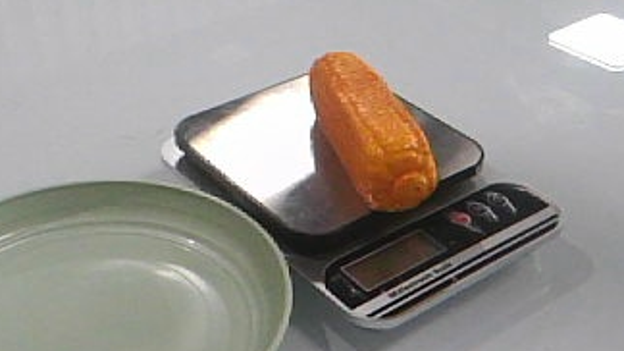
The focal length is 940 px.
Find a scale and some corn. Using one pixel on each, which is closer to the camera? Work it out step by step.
Scale: at (253, 149), depth ~ 53.2 cm
Corn: at (378, 139), depth ~ 47.0 cm
Depths: 47.0 < 53.2
Answer: corn
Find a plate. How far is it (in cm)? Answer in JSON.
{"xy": [27, 342], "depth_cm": 45.3}
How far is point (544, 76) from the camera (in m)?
0.68
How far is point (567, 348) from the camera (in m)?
0.46
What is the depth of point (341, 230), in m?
0.48
